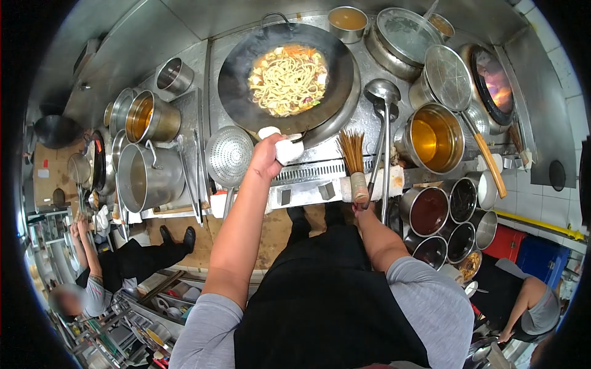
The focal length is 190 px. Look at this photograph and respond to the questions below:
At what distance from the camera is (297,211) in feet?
4.922

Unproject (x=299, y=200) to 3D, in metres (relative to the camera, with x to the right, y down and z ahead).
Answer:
(-0.020, 0.064, 0.674)

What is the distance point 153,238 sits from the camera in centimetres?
150.9

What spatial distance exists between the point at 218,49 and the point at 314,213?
1.313 meters

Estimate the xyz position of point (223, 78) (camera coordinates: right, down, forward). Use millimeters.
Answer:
(-278, -352, 532)

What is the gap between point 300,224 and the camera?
1366mm

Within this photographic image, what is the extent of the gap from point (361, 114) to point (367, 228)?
0.444 meters

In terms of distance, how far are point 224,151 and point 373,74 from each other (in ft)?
2.390

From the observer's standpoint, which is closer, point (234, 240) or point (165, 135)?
point (234, 240)

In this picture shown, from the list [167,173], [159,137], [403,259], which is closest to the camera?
[403,259]

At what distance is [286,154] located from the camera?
475 mm

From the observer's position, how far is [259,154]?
17.22 inches

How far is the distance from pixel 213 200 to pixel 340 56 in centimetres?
70.4

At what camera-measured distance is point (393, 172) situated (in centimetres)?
63.9

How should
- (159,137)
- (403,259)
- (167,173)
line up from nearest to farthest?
(403,259) < (159,137) < (167,173)

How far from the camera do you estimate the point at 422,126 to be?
0.600 m

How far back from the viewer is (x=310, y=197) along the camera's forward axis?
2.210ft

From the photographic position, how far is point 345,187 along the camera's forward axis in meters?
0.661

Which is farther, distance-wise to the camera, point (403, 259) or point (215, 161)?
point (215, 161)

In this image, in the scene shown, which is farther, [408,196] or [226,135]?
[226,135]

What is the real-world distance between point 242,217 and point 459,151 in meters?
0.716

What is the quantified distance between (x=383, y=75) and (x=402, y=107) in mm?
167

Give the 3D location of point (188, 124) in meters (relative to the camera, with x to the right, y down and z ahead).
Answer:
(-0.522, -0.261, 0.708)
